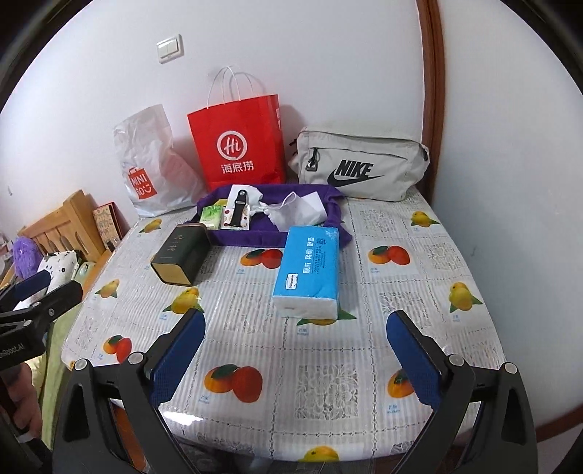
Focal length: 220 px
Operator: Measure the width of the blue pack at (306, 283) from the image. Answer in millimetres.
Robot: Best guess: 86 mm.
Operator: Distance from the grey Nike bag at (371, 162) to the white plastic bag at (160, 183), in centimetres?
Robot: The distance is about 56 cm.
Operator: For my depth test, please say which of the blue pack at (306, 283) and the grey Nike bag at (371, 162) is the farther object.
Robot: The grey Nike bag, I'd say.
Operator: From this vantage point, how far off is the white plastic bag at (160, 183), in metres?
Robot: It's 0.52 m away.
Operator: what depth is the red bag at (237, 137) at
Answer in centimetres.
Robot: Depth: 52 cm.
